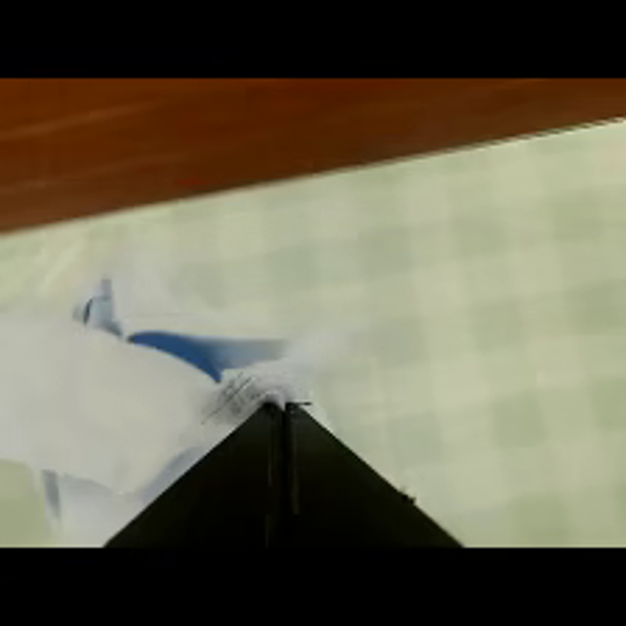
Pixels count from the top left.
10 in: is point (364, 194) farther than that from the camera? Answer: yes
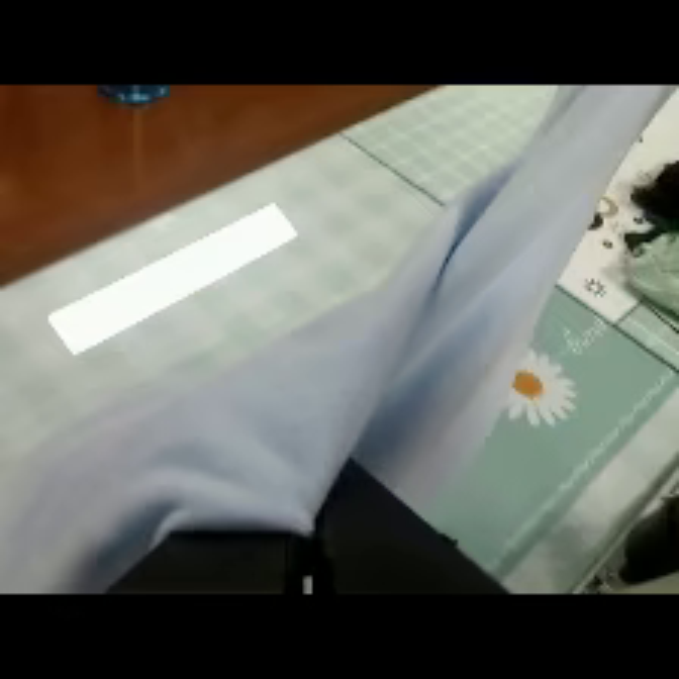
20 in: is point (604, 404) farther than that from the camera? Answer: yes
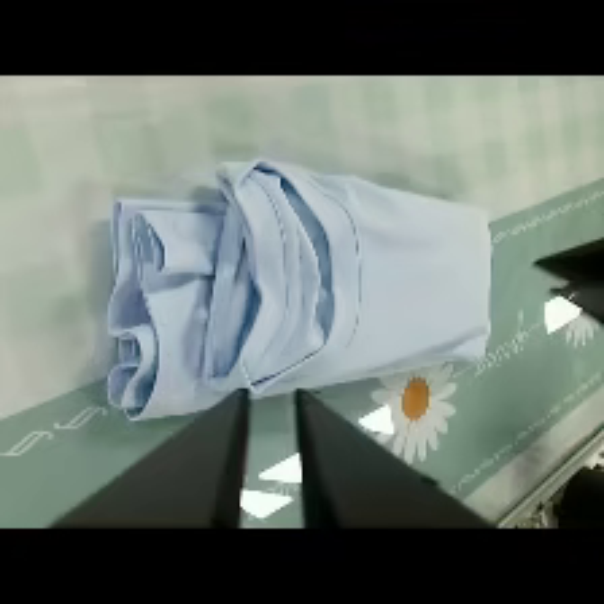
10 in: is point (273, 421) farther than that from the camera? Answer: yes
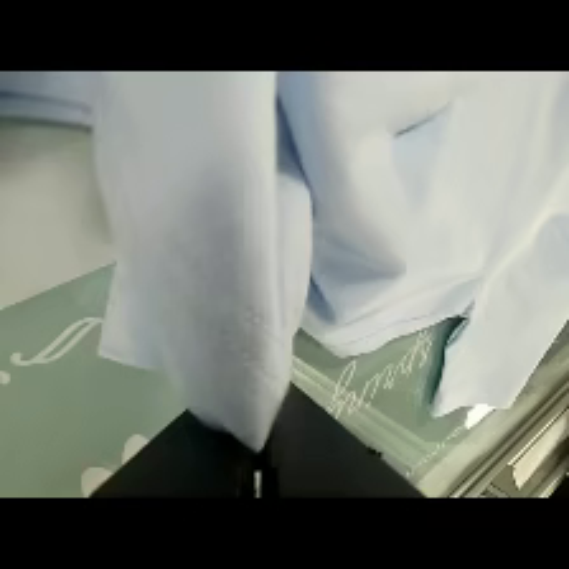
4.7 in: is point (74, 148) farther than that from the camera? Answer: yes
